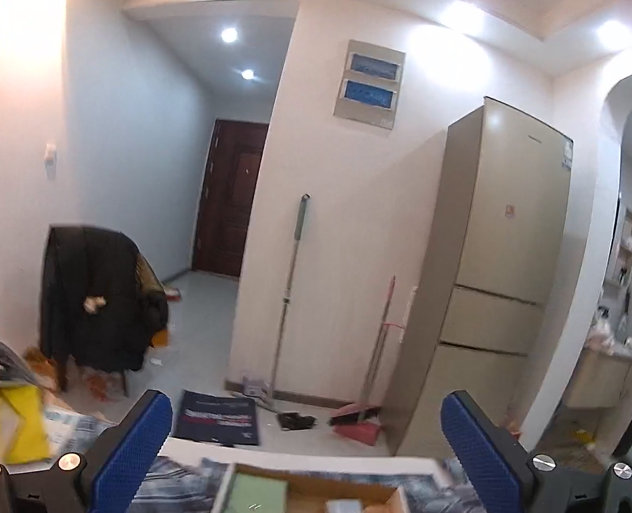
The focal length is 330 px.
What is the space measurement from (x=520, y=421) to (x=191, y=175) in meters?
4.123

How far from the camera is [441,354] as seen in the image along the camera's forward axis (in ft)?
4.144

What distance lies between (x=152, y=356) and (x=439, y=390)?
70.26 inches

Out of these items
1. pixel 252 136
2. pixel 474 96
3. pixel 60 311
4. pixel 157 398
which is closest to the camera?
pixel 157 398

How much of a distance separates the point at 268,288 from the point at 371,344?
0.644 metres

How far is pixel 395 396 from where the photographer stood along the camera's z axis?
160.9 centimetres

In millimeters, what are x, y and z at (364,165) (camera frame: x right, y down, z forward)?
(252, -480, 1645)

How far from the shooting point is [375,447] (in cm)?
149.1

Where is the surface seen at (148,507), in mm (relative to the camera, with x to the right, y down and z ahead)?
(-200, 290, 260)

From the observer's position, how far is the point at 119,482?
58mm

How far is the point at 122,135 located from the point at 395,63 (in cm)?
201.4

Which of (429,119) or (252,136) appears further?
(252,136)

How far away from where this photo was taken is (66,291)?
110.8 cm

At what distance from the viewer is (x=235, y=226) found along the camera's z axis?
168.62 inches

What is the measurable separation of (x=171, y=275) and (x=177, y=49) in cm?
263.9

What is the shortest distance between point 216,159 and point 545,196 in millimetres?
3984

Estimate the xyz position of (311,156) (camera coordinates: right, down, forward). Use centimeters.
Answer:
(-2.1, -52.1, 164.3)

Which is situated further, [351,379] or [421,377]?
[351,379]

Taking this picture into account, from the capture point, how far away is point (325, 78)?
158.8cm

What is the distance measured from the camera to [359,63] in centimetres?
156.9

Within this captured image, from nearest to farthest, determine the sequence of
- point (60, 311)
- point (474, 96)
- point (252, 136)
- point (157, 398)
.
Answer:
point (157, 398) < point (60, 311) < point (474, 96) < point (252, 136)

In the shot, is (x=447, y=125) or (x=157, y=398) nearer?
(x=157, y=398)

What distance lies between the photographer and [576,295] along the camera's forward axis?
1289 mm
